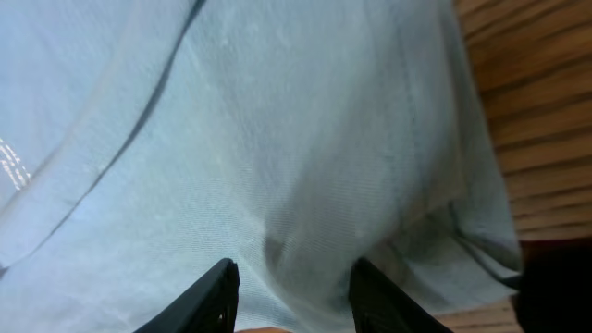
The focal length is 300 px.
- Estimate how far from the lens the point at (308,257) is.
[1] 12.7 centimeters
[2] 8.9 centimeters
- [1] 12.7 centimeters
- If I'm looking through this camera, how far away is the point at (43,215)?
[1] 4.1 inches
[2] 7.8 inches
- [2] 7.8 inches
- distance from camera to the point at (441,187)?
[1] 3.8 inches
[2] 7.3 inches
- [1] 3.8 inches
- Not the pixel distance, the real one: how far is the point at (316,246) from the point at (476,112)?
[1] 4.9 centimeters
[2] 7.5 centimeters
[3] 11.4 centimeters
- [2] 7.5 centimeters
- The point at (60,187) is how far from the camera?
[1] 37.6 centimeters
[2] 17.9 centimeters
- [2] 17.9 centimeters
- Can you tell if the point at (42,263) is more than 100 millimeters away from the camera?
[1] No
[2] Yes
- [2] Yes
